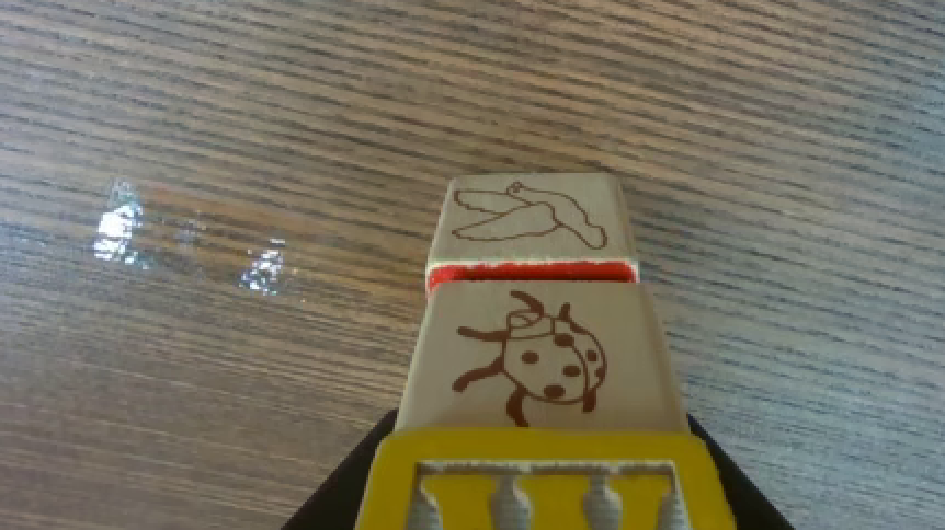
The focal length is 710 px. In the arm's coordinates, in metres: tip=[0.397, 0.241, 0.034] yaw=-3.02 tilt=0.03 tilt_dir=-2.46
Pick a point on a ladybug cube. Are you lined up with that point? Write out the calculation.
Ladybug cube: at (544, 358)
Spot straight below the gripper: (537, 277)
Error right in the picture: about 0.001 m
Error up in the picture: about 0.021 m (as if seen from straight overhead; perspective puts the point's pixel below the landing spot)
Picture right, in the arm's axes = (cos(yaw), sin(yaw)) = (cos(-3.02), sin(-3.02)) = (-0.993, -0.121)
Picture up, in the arm's axes = (-sin(yaw), cos(yaw)) = (0.121, -0.993)
Move = error right * picture right + error up * picture up = 0.001 * (-0.993, -0.121) + 0.021 * (0.121, -0.993) = (0.002, -0.021) m
New position = tip + move = (0.397, 0.241) + (0.002, -0.021) = (0.399, 0.220) m
Length of the move = sqrt(0.002^2 + (-0.021)^2) = 0.021 m
Lined up (within 0.02 m)? 0.021 >= 0.02, so no
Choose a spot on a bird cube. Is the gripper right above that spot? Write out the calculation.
Bird cube: at (527, 217)
Spot straight below the gripper: (537, 277)
Error right in the picture: about -0.001 m
Error up in the picture: about 0.022 m
Picture right, in the arm's axes = (cos(yaw), sin(yaw)) = (cos(-3.02), sin(-3.02)) = (-0.993, -0.121)
Picture up, in the arm's axes = (-sin(yaw), cos(yaw)) = (0.121, -0.993)
Move = error right * picture right + error up * picture up = -0.001 * (-0.993, -0.121) + 0.022 * (0.121, -0.993) = (0.004, -0.022) m
New position = tip + move = (0.397, 0.241) + (0.004, -0.022) = (0.401, 0.219) m
Length of the move = sqrt(0.004^2 + (-0.022)^2) = 0.022 m
Lined up (within 0.02 m)? 0.022 >= 0.02, so no
